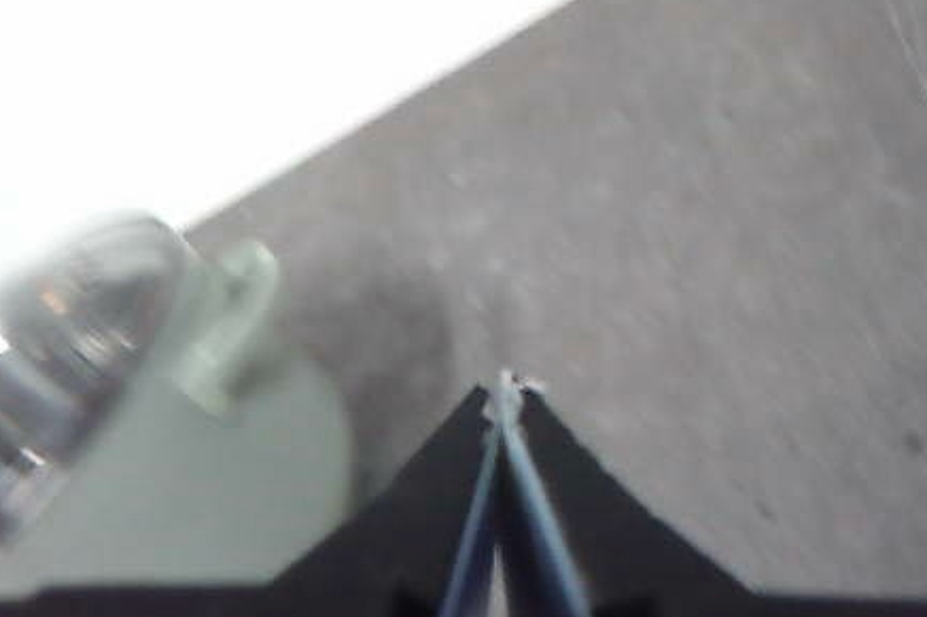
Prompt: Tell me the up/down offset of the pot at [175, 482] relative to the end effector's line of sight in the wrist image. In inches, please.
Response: Down 5.3 inches

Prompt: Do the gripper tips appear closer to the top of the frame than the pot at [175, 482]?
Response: Yes

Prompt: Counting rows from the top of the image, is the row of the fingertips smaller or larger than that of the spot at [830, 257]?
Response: Larger

